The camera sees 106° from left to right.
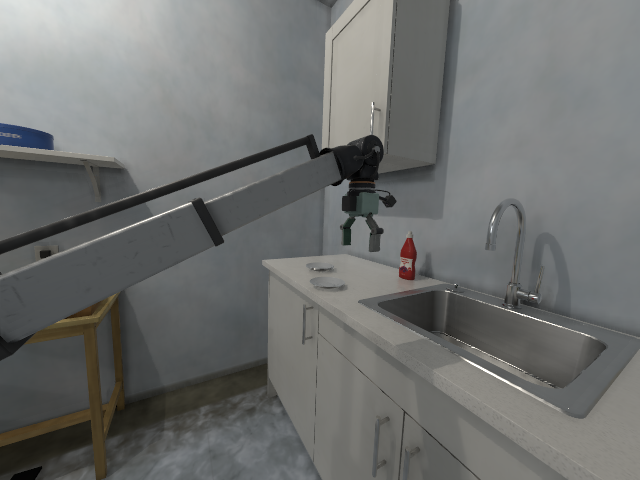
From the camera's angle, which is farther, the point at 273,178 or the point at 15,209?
the point at 15,209

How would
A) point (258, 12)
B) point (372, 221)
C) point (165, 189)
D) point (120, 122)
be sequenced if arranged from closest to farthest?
point (165, 189) → point (372, 221) → point (120, 122) → point (258, 12)

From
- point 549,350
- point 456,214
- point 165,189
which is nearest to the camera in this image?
point 165,189

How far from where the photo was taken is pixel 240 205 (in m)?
0.41

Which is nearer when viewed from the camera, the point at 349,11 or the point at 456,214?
the point at 456,214

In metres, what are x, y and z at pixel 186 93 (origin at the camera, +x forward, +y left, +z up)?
(1.438, 0.798, 0.875)

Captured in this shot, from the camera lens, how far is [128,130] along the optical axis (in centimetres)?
132.5

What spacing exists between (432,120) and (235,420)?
188.5 centimetres

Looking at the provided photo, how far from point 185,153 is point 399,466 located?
1.73m

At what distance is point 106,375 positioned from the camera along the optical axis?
1405 mm

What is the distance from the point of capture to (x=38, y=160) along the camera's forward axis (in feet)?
3.81

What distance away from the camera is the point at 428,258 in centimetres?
117.2

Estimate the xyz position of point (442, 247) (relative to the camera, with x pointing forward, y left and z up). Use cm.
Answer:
(110.8, -56.4, -3.5)

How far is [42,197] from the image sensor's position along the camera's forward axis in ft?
3.91

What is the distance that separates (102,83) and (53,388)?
1644mm

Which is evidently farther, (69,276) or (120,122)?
(120,122)

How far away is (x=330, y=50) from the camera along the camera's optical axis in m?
1.27

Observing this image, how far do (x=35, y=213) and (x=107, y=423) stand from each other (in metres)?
1.07

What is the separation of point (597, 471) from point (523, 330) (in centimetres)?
54.8

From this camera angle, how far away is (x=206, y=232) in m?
0.38

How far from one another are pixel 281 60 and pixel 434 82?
115.3 cm

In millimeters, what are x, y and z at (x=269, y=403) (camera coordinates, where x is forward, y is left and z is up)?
(1515, 318, -1030)

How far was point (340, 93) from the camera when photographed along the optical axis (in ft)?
3.98
